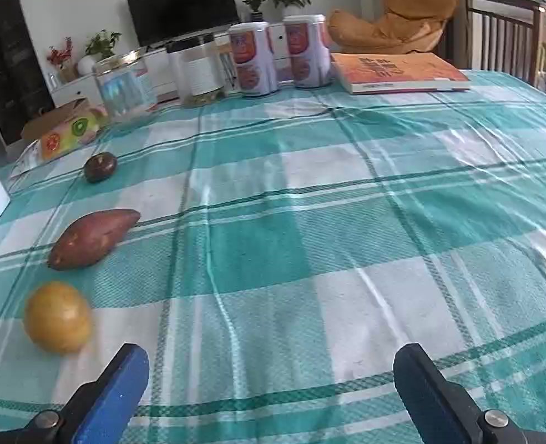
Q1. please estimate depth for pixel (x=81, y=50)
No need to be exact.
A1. Approximately 2444 millimetres.

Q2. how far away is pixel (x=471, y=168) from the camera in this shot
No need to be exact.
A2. Approximately 289 millimetres.

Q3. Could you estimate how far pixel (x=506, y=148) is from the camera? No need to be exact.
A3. Approximately 311 millimetres.

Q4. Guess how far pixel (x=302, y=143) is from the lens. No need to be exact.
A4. Approximately 369 millimetres.

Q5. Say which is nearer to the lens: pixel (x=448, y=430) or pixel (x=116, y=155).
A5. Pixel (x=448, y=430).

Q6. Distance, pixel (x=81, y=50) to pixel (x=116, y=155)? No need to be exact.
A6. Approximately 2896 millimetres.

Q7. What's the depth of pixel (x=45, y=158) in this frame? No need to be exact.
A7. Approximately 496 millimetres.

